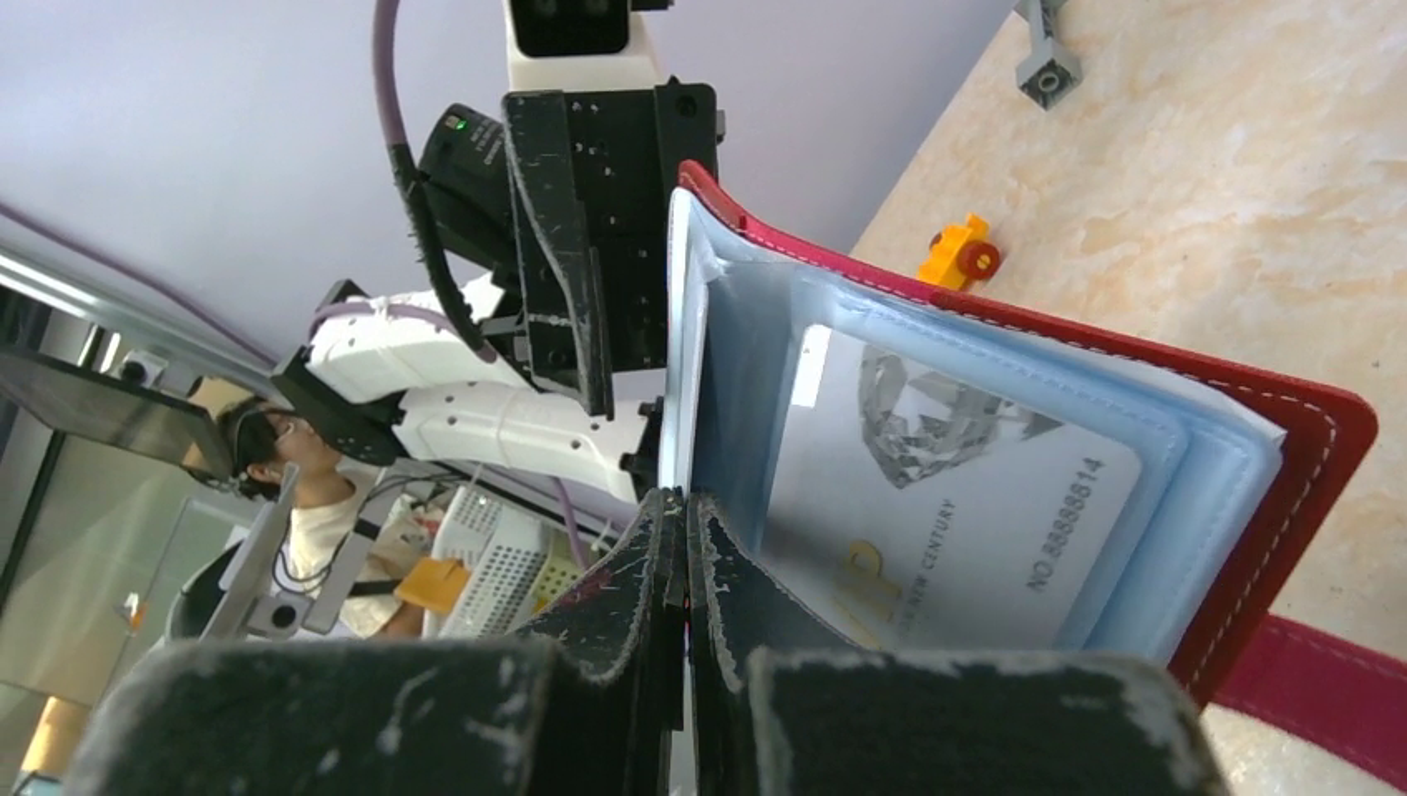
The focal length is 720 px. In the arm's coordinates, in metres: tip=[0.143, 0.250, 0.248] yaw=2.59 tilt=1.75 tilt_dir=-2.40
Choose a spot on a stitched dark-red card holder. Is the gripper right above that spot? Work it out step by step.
Stitched dark-red card holder: at (1326, 418)
Going straight down, the gripper lands: below the picture
Offset right in the picture ~ 0.085 m
Offset up in the picture ~ -0.038 m, after correcting for the viewing angle (in raw pixels, the point is above the landing spot)
Picture right, in the arm's axes = (cos(yaw), sin(yaw)) = (cos(2.59), sin(2.59)) = (-0.852, 0.524)
Picture up, in the arm's axes = (-sin(yaw), cos(yaw)) = (-0.524, -0.852)
Move = offset right * picture right + offset up * picture up = 0.085 * (-0.852, 0.524) + (-0.038) * (-0.524, -0.852) = (-0.053, 0.077) m
Target = tip + move = (0.143, 0.250) + (-0.053, 0.077) = (0.090, 0.327) m
Distance to move = sqrt((-0.053)**2 + 0.077**2) = 0.093 m
Lined up (within 0.02 m)? 0.093 >= 0.02, so no
